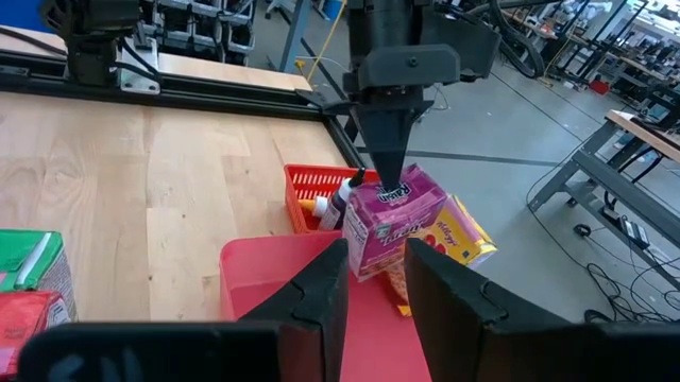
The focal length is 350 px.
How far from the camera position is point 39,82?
1.450ft

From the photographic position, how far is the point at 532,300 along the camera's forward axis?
5.748 ft

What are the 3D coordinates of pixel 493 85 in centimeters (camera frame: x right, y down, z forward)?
(203.3, -143.5, 460.0)

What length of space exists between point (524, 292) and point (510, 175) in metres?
1.24

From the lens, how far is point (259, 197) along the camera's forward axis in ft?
1.49

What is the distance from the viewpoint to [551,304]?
1784mm

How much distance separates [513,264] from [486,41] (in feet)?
6.34

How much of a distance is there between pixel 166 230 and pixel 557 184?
2.60 metres

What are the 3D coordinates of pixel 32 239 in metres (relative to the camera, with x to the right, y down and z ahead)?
(-0.177, 0.027, 0.195)

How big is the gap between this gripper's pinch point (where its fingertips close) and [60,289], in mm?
210

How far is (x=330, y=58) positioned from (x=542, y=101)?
326.9 cm

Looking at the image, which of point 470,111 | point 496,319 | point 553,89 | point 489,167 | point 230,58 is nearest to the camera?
point 496,319

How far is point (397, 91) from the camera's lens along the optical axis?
0.24 m

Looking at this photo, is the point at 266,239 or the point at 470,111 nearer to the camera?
the point at 266,239

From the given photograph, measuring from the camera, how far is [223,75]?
2.090ft

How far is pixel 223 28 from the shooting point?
6.315 feet

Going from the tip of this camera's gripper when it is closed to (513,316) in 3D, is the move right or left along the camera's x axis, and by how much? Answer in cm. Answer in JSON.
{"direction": "right", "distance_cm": 1.9}

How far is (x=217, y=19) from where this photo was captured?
1868 mm

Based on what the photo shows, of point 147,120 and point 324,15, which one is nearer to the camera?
point 147,120

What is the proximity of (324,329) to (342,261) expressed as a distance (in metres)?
0.03

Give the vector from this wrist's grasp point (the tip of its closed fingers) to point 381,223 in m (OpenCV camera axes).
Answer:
(0.021, 0.006, 0.165)

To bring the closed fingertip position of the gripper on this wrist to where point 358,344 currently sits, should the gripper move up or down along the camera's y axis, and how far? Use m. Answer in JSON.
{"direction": "down", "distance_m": 0.136}

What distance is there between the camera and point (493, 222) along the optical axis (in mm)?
2164

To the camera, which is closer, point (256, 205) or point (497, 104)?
point (256, 205)

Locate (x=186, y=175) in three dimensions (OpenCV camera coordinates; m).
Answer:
(-0.197, -0.021, 0.437)

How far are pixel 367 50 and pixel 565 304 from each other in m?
2.08

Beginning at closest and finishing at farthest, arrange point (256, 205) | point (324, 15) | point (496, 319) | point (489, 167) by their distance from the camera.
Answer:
point (496, 319) < point (256, 205) < point (489, 167) < point (324, 15)
